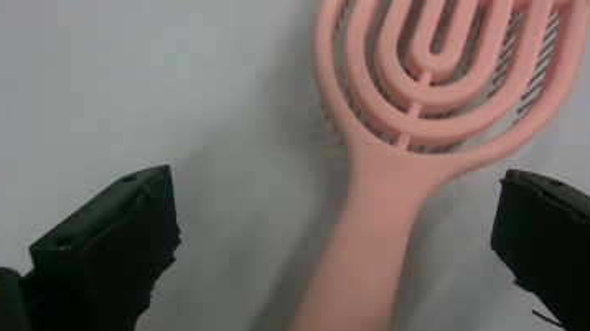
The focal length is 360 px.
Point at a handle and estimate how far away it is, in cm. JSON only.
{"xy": [338, 330], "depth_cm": 8.8}
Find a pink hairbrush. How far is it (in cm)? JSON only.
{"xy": [449, 58], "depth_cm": 10.4}
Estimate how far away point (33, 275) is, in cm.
6.0
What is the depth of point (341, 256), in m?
0.095
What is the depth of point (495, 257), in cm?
11.9
